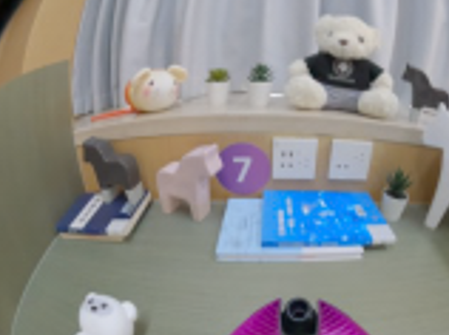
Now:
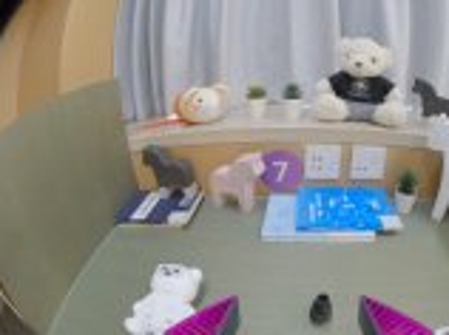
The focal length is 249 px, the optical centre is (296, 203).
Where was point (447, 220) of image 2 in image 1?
[442, 228]
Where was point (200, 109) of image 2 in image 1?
[150, 93]
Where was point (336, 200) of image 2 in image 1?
[311, 205]
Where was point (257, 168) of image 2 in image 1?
[212, 166]
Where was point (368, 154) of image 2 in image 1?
[350, 150]
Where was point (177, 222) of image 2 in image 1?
[117, 234]
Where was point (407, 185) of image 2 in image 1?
[398, 188]
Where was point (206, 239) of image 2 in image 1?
[149, 257]
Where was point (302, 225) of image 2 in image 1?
[269, 239]
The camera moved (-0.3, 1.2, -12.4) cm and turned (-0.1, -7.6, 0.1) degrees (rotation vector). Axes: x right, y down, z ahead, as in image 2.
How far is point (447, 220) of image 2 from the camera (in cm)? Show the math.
In image 1: (442, 228)
Lens distortion: too large to triangulate
Estimated depth ≈ 57.9 cm
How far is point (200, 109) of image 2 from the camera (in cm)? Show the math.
In image 1: (150, 93)
Lens distortion: too large to triangulate
Estimated depth ≈ 60.7 cm
